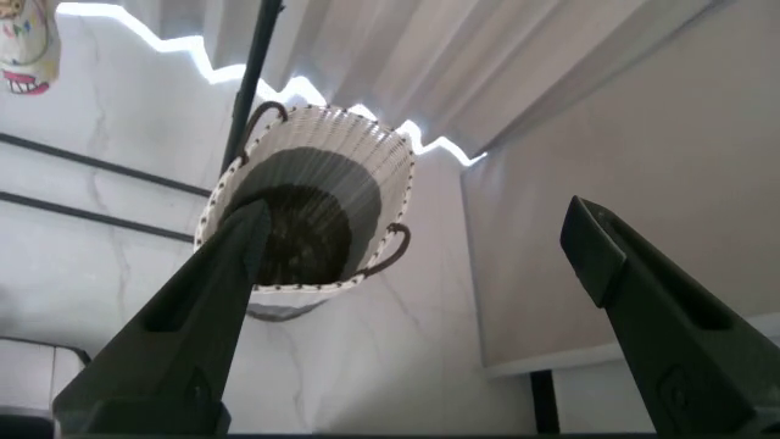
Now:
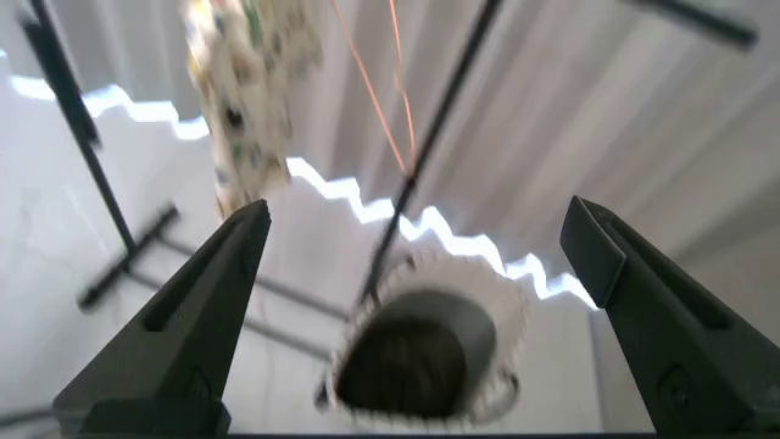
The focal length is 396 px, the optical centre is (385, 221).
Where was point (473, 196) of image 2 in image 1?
[345, 50]
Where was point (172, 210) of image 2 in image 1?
out of view
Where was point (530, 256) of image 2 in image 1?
[408, 122]
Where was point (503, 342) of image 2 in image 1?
[389, 199]
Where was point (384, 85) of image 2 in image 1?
out of view
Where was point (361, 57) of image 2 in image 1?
out of view
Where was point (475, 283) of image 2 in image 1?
[355, 138]
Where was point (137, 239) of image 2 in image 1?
out of view
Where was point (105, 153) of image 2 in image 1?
out of view
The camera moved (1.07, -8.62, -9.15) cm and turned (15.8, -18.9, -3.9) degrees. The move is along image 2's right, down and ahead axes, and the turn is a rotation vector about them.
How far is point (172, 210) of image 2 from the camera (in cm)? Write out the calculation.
Match in image 1: out of view, so can't triangulate
Estimated depth ≈ 133.6 cm
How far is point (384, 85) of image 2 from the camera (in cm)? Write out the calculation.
Match in image 1: out of view, so can't triangulate
Estimated depth ≈ 115.8 cm
